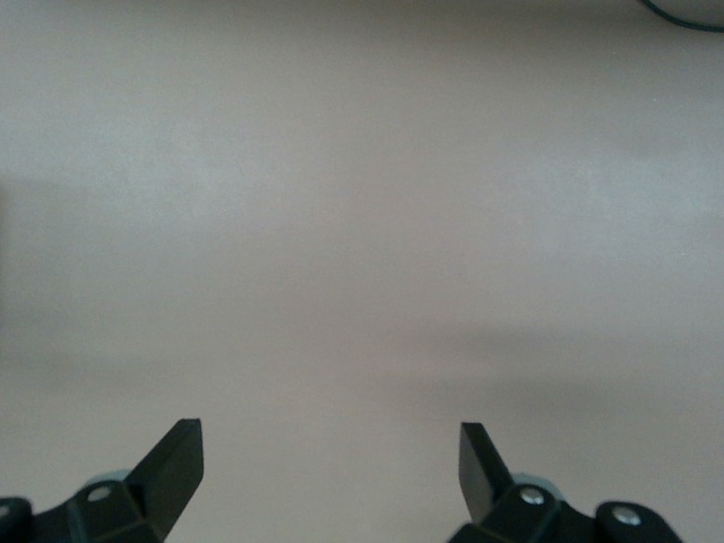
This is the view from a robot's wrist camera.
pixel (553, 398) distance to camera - 22.2 in
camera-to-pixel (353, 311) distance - 21.5 in
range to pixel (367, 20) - 20.4 in
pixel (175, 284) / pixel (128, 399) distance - 6.3 in
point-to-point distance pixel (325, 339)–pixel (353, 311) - 2.0 in
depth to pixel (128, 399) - 21.4 in
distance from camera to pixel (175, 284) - 21.0 in
